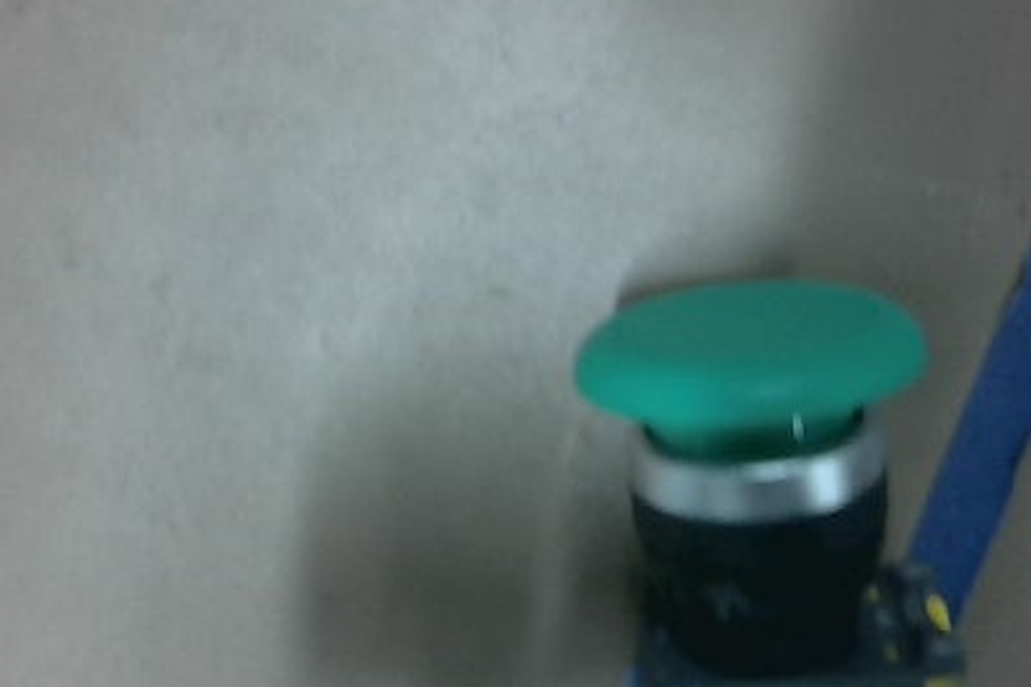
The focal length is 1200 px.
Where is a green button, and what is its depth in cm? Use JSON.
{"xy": [755, 368], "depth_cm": 12.2}
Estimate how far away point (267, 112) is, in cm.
15.0
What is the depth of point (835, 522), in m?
0.128
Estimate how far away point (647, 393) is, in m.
0.124
